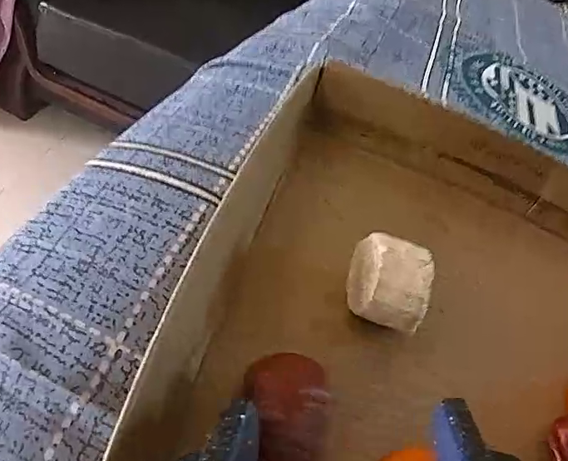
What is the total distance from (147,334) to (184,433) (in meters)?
0.03

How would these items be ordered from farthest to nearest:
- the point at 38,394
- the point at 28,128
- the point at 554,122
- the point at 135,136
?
the point at 28,128 > the point at 554,122 > the point at 135,136 > the point at 38,394

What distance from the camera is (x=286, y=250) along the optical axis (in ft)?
0.64

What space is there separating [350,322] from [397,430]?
43 mm

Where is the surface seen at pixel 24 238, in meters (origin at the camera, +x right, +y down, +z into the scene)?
(-0.097, 0.001, 0.174)

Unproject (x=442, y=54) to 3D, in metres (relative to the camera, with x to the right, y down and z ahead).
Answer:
(0.115, -0.135, 0.358)

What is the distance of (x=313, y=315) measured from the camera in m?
0.18

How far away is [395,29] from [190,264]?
0.947ft

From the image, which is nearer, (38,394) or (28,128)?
(38,394)

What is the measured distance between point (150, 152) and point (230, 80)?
0.07 m

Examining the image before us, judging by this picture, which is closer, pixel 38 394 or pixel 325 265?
pixel 38 394

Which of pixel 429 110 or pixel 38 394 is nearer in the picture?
pixel 38 394

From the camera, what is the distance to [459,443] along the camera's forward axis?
9.4 cm

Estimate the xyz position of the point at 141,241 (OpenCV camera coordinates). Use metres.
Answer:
(-0.051, 0.003, 0.179)

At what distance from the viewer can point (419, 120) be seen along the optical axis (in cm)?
23.4

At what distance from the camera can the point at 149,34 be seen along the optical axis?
0.96 meters

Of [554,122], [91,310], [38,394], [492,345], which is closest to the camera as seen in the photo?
[38,394]

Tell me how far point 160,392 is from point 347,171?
0.14 meters

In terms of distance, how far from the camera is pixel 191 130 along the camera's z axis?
226 millimetres

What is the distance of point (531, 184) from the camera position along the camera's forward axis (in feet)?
0.78

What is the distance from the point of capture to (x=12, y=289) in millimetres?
156

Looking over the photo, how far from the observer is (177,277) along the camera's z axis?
0.17 metres

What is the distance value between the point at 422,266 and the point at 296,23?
22.0cm
